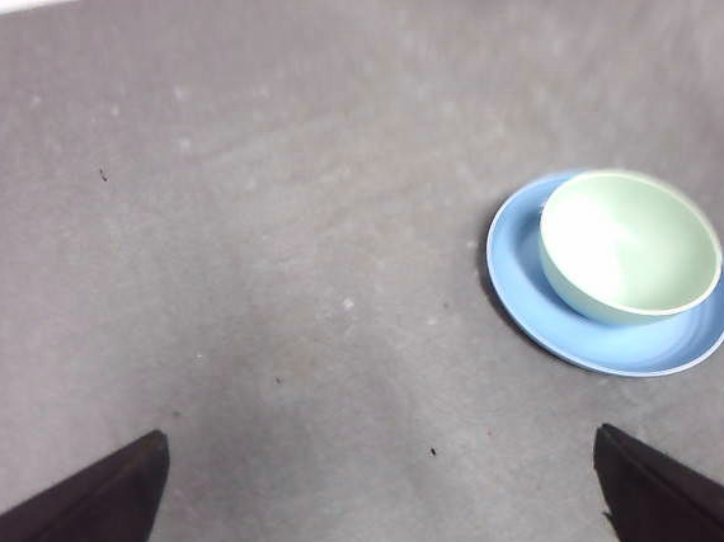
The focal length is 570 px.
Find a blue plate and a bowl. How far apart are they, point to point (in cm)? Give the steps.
Blue plate: pixel (670, 345), depth ≈ 45.3 cm
Bowl: pixel (630, 250), depth ≈ 50.1 cm
Offset in the image plane ≈ 8.0 cm
Depth offset = 50.1 - 45.3 = 4.8 cm
Total distance = √(offset in the image plane² + depth offset²) = √(8.0² + 4.8²) = 9.3 cm
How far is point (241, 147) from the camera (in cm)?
54.4
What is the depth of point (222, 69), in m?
0.600
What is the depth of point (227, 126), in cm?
55.7
